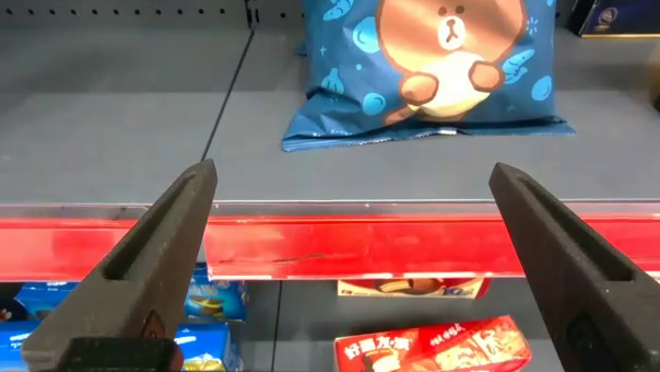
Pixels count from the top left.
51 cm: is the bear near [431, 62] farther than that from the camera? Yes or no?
no

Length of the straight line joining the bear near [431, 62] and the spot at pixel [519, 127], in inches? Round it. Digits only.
4

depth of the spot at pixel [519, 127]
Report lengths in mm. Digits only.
263

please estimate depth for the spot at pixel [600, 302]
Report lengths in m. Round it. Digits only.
0.07

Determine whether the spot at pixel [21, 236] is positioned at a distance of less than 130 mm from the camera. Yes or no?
no

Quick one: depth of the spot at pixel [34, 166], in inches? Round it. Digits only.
9

